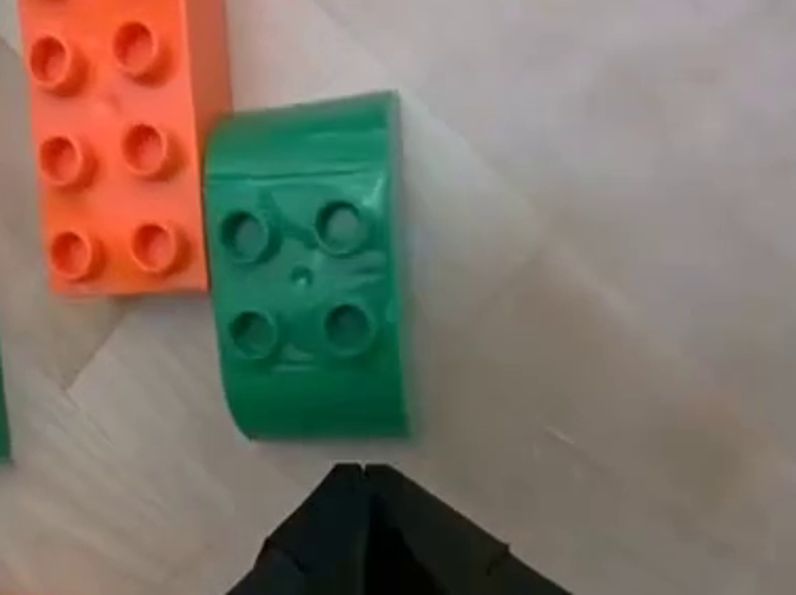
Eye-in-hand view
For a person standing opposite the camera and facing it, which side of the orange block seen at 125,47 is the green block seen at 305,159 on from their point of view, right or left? left
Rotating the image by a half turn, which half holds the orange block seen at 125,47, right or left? right
